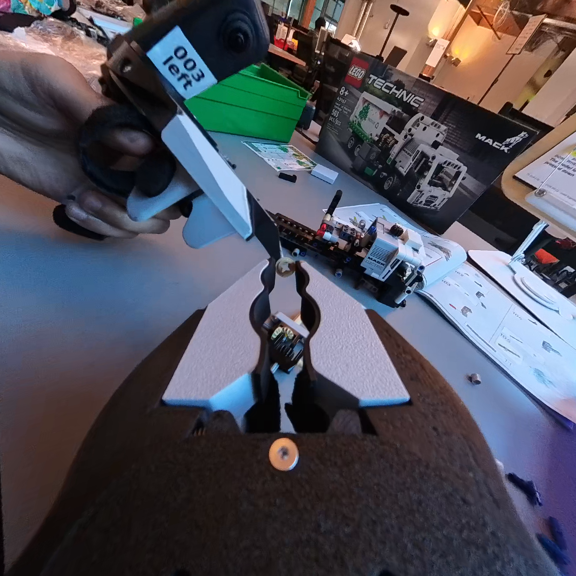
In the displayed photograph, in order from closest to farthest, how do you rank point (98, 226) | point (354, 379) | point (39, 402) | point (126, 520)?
point (126, 520) < point (354, 379) < point (39, 402) < point (98, 226)

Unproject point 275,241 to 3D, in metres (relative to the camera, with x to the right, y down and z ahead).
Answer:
(-0.008, -0.029, 0.154)

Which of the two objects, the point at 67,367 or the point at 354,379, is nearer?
the point at 354,379

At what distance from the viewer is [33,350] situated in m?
0.142

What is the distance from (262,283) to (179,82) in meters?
0.183

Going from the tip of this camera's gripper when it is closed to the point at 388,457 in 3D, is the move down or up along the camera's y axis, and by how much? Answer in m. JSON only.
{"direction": "down", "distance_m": 0.050}

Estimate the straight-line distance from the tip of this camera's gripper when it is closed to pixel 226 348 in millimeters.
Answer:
84

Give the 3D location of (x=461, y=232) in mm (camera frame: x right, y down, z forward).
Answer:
(390, -124, 542)

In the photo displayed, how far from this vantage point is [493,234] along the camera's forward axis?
3.787ft

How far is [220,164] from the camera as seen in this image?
0.385 ft

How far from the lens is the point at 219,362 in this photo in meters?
0.074

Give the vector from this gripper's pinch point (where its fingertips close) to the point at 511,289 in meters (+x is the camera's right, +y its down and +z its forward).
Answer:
(0.380, 0.018, 0.258)

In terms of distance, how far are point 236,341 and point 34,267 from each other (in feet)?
0.643

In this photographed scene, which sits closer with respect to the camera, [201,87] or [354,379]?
[354,379]

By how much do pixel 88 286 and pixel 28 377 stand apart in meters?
0.069

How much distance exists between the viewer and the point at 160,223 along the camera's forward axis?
7.50 inches

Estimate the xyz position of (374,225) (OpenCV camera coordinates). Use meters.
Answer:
(0.102, -0.075, 0.287)

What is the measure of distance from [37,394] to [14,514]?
0.051 meters

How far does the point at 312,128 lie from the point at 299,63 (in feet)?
9.855

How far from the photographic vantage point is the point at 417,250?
0.252 meters

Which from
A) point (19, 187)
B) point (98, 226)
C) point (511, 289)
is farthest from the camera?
point (511, 289)

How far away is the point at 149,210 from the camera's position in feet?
0.422

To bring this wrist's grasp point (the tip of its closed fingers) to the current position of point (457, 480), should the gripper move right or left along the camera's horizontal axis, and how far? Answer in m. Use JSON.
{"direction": "right", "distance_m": 0.035}

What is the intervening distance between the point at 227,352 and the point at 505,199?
1.488 metres

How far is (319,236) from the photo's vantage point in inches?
10.52

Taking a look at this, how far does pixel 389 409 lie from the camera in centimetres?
6.2

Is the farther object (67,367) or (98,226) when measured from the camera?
(98,226)
